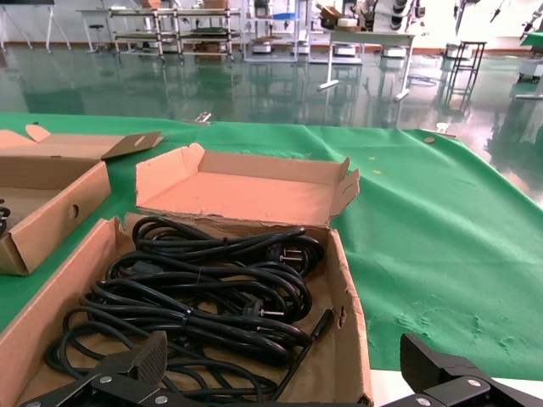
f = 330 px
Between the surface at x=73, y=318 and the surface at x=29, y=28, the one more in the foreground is the surface at x=73, y=318.
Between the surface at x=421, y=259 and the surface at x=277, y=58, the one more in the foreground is the surface at x=421, y=259.
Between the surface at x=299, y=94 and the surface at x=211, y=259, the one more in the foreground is the surface at x=211, y=259.
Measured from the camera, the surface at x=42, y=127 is 0.664m away.
